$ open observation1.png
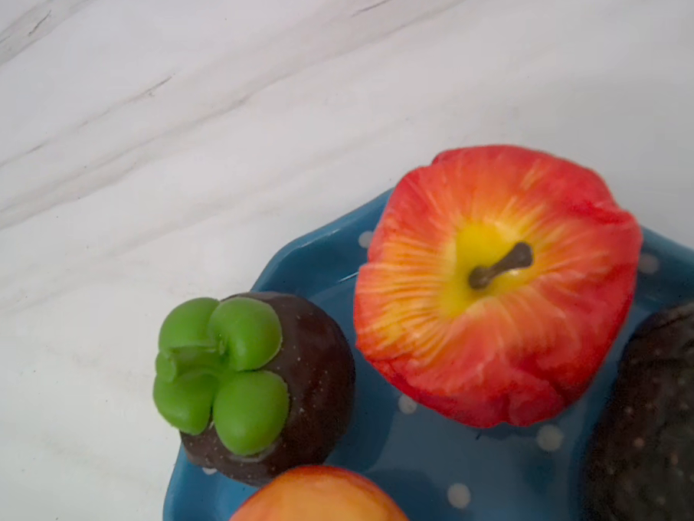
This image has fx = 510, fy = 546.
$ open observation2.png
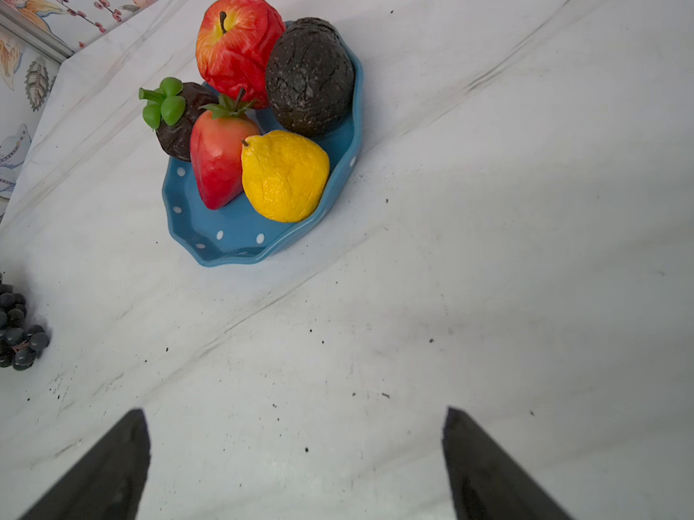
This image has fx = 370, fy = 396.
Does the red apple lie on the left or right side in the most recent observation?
left
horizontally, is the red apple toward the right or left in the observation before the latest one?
right
